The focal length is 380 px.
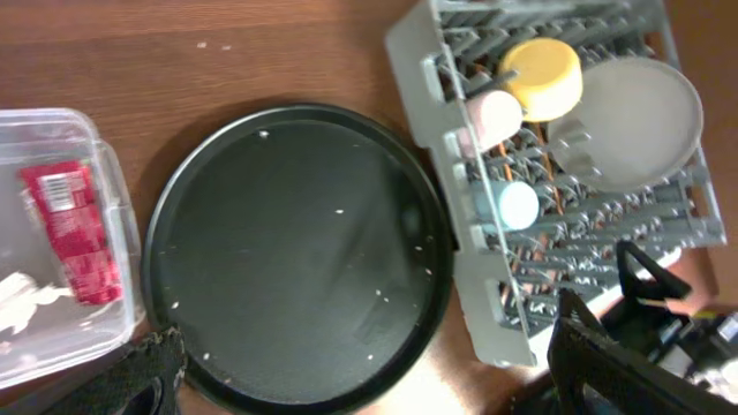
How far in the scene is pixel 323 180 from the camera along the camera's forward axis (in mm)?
458

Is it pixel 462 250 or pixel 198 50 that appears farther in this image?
pixel 462 250

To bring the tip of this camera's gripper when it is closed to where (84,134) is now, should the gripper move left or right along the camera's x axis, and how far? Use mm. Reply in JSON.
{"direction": "left", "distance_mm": 214}

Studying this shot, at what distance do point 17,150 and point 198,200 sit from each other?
0.155 m

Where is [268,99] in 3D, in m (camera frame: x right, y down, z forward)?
(-0.120, -0.129, 0.443)

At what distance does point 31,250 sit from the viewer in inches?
13.09

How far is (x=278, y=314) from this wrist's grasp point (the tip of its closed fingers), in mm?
352

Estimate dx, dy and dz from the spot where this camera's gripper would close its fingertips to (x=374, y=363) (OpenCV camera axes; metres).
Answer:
(0.006, 0.158, 0.367)

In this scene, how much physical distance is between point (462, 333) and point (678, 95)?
42.1 cm

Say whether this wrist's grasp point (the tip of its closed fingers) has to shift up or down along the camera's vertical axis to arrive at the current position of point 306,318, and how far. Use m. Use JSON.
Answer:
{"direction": "down", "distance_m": 0.094}

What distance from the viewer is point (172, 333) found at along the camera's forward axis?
9.1 centimetres

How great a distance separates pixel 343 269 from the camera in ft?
1.502

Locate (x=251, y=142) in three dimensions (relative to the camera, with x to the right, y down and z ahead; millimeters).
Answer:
(-134, -75, 427)

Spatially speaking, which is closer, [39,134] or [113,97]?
[39,134]

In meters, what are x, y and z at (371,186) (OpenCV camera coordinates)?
(0.003, -0.029, 0.483)

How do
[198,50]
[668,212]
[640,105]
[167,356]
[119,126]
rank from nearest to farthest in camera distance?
[167,356], [119,126], [198,50], [640,105], [668,212]

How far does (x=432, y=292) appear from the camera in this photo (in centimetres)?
50.2

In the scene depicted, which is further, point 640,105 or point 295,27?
point 640,105

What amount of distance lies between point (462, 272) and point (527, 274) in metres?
0.121

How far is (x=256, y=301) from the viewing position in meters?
0.414

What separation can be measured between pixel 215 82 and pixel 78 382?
0.414 m

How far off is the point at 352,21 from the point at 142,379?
51.1 cm

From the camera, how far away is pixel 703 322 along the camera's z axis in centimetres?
35.5

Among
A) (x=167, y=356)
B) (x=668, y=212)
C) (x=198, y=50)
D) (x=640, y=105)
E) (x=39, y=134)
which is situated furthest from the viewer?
(x=668, y=212)

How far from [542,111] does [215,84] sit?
1.371ft

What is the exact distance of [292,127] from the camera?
0.448 metres

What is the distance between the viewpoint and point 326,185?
459 mm
